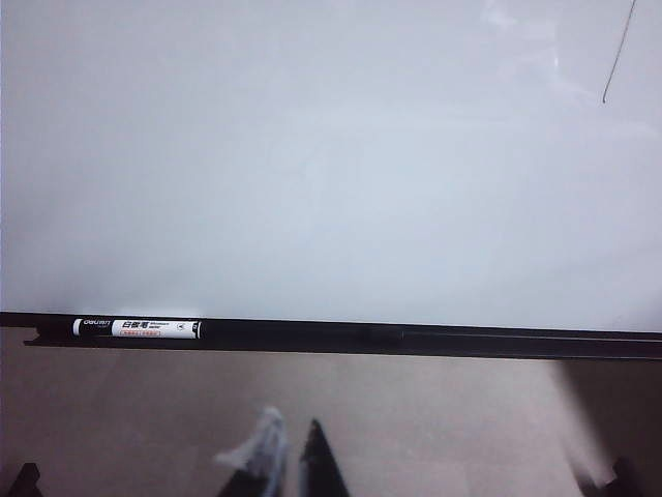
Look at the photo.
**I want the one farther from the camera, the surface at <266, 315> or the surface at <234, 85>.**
The surface at <266, 315>, it's more distant.

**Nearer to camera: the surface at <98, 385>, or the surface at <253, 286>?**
The closer one is the surface at <253, 286>.

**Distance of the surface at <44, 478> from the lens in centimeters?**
The surface at <44, 478> sits about 104.0 centimetres away.

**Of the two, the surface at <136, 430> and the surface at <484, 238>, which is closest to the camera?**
The surface at <484, 238> is closest.

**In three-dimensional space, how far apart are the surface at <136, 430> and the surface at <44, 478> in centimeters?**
Roughly 20.7 centimetres in a straight line.

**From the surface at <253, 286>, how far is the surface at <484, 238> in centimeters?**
About 21.1 centimetres, straight-line.

